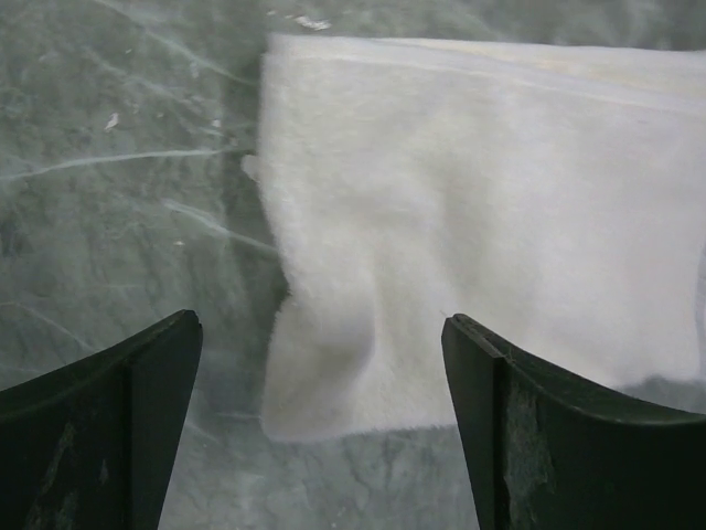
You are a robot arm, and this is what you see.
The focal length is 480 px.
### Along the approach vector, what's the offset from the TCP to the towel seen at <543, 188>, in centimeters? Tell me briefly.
6.2 cm or so.

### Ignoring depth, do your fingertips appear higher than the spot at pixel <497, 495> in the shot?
Yes.

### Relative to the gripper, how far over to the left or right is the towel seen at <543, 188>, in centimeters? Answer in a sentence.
It comes to 8.5 cm right.

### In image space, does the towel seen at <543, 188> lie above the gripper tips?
Yes.

